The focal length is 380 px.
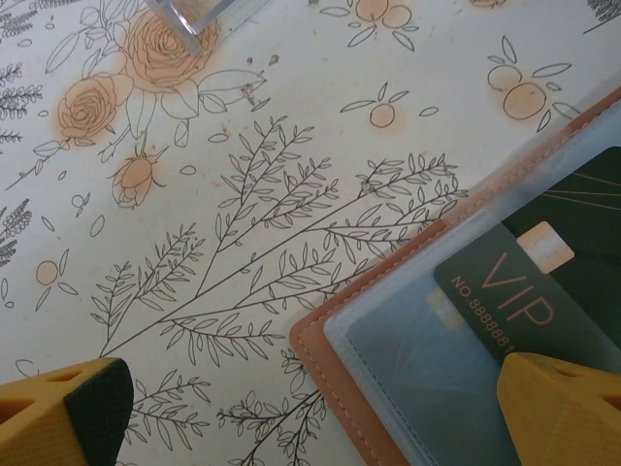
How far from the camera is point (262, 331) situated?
12.1 cm

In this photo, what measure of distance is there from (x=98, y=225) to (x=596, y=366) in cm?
15.7

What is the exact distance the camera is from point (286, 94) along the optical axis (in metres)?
0.134

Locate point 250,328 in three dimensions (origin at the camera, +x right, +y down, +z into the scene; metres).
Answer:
(-0.018, 0.030, 0.121)

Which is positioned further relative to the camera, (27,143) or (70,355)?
(27,143)

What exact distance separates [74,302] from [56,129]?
0.070 m

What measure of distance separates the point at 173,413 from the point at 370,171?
10.0 centimetres

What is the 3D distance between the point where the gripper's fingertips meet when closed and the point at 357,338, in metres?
0.019

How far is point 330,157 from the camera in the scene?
126 mm

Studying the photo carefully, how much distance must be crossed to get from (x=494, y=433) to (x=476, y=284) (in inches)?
1.45

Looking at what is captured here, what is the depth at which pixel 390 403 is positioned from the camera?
102 mm

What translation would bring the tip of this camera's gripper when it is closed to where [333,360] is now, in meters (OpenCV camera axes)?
(0.006, 0.002, 0.018)

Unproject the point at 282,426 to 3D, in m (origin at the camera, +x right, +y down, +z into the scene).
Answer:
(-0.007, 0.058, 0.114)

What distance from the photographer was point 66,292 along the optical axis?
13.7 cm

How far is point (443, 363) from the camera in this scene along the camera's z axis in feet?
0.327

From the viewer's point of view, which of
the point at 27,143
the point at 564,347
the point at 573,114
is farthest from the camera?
the point at 27,143

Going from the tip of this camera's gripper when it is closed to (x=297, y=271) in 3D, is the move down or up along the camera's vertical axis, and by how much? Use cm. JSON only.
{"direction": "up", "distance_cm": 2.3}

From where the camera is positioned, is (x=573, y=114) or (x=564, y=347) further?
(x=573, y=114)

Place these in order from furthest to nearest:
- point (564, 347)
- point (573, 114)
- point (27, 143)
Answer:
1. point (27, 143)
2. point (573, 114)
3. point (564, 347)

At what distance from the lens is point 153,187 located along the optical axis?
13.8cm

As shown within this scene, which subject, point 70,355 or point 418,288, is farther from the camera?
point 70,355

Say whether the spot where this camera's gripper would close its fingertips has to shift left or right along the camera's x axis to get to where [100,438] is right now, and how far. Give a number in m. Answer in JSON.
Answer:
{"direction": "left", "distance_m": 0.047}

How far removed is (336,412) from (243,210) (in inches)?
2.73

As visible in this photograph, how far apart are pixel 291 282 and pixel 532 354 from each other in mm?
68

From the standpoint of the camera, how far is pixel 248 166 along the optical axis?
0.432 ft

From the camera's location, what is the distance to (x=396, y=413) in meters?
0.101

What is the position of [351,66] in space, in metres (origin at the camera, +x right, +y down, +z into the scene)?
(0.016, -0.057, 0.131)
